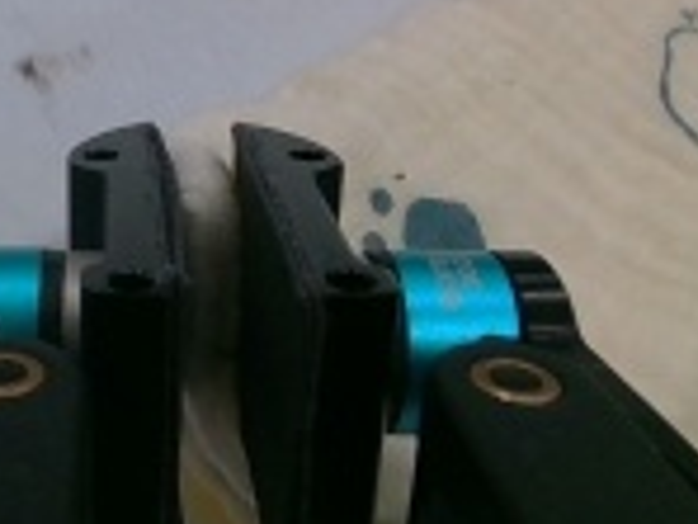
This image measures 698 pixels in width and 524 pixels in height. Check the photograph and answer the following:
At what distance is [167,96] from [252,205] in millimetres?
72

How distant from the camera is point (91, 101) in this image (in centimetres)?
15.9

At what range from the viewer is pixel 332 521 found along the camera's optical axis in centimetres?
8.6

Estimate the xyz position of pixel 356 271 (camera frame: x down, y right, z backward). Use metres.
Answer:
(0.001, 0.000, -0.084)

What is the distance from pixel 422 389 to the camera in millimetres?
78

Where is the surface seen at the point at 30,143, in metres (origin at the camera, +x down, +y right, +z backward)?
(-0.018, -0.049, -0.152)

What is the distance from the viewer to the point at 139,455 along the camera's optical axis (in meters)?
0.08

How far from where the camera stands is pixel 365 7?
0.19 meters

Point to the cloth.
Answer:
[657,139]

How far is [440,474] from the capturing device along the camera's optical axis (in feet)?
0.25

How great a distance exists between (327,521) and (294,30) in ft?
0.36

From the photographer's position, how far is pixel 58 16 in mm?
166

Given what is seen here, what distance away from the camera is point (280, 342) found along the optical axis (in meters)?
0.09
